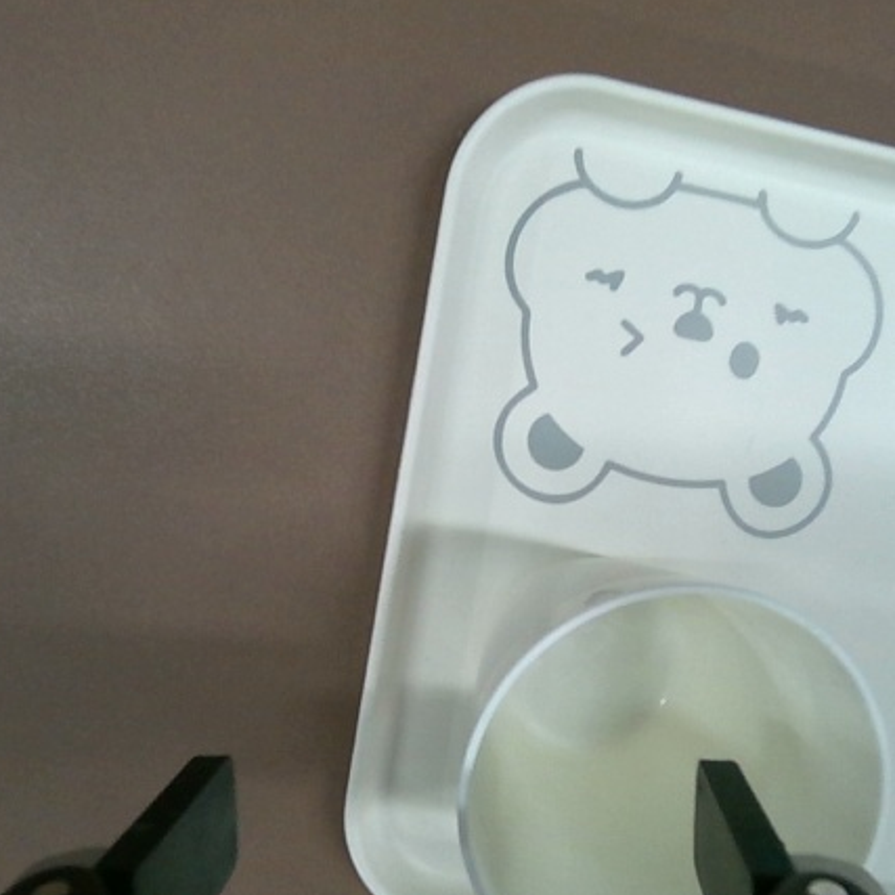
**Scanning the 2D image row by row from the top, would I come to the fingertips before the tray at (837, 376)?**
No.

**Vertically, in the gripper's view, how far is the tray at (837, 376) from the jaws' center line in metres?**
0.090 metres up.

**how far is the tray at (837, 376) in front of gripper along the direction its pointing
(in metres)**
Approximately 0.063 metres.

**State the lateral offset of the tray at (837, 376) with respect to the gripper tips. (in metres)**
0.097 metres to the right.

